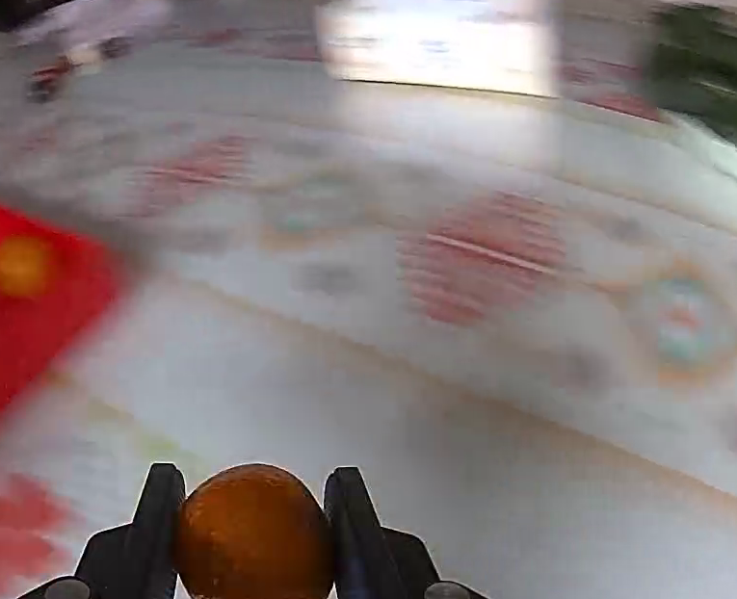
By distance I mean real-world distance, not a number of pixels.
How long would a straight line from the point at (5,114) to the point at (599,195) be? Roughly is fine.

I'd say 21 inches.

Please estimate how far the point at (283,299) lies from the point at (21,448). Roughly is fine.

I get 5 inches.

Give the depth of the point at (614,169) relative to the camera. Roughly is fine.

I'd estimate 12 inches.

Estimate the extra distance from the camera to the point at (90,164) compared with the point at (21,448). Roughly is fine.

Depth difference is 6 inches.

